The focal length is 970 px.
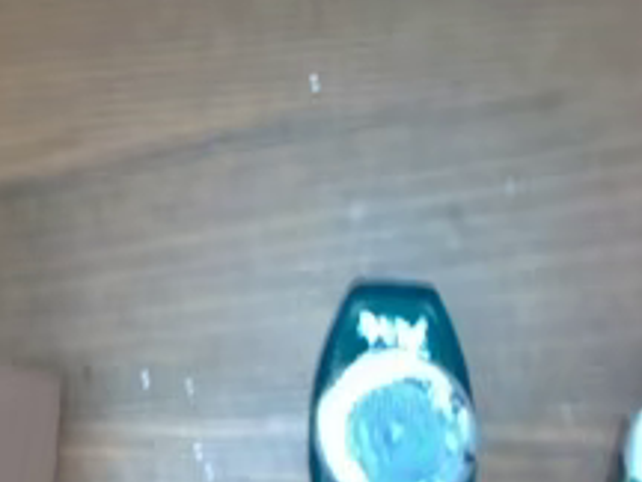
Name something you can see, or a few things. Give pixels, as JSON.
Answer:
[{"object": "teal bottle", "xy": [396, 438]}]

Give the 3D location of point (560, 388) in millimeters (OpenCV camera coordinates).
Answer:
(83, 51, 365)

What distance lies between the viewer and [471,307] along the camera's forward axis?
372 mm

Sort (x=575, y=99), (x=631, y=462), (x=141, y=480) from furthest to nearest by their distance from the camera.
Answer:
(x=575, y=99), (x=141, y=480), (x=631, y=462)

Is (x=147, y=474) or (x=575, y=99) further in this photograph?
(x=575, y=99)

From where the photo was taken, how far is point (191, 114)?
394mm

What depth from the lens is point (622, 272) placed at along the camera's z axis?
373 millimetres

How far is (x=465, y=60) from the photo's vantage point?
15.48 inches

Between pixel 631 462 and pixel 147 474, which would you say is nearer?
pixel 631 462

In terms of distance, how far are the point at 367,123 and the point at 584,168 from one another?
8.4 centimetres

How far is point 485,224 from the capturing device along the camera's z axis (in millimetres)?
379

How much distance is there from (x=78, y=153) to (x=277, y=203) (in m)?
0.087

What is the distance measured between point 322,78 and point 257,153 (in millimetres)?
41

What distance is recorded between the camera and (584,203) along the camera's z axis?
0.379 m

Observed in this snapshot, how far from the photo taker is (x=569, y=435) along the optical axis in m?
0.361

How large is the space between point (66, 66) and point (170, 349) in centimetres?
13.0

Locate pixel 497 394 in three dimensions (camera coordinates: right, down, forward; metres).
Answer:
(0.062, 0.054, 0.366)

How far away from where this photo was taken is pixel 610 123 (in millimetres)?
385
